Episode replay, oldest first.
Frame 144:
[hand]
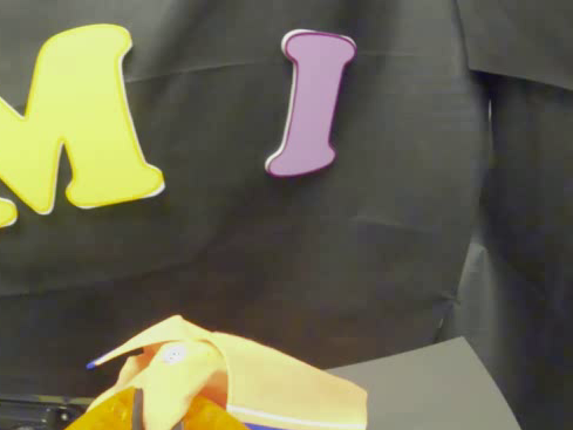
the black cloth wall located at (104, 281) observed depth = 599 mm.
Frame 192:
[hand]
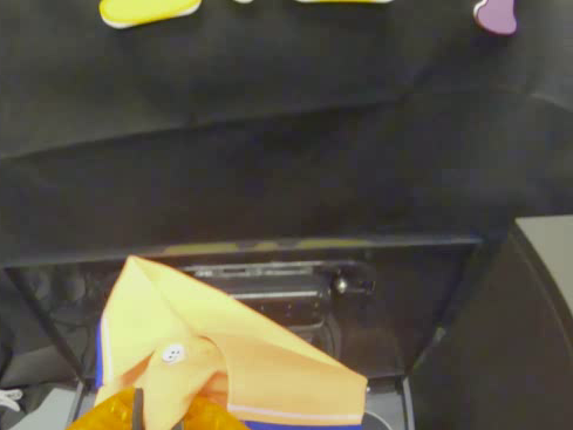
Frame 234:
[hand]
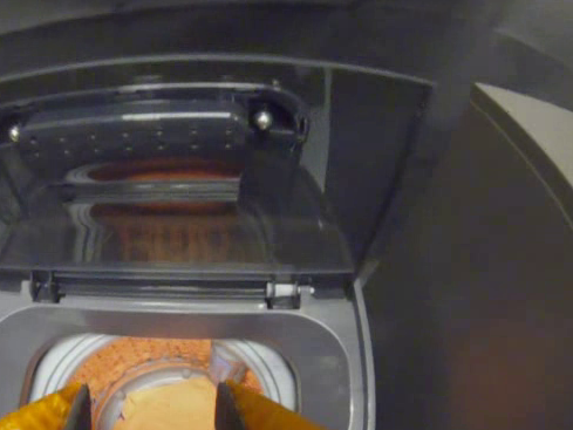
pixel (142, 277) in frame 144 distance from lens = 624 mm.
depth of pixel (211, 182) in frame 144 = 590 mm.
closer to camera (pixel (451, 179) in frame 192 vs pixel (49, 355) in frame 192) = Pixel (451, 179) in frame 192.
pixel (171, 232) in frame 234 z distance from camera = 281 mm.
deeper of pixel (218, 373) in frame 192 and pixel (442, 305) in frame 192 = Pixel (442, 305) in frame 192.
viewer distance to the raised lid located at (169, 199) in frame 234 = 251 mm.
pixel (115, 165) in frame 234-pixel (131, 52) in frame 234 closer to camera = Pixel (115, 165) in frame 234.
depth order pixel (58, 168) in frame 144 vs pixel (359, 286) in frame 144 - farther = Pixel (359, 286) in frame 144.
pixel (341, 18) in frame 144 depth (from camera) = 531 mm.
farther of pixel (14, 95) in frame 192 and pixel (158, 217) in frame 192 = Pixel (158, 217) in frame 192.
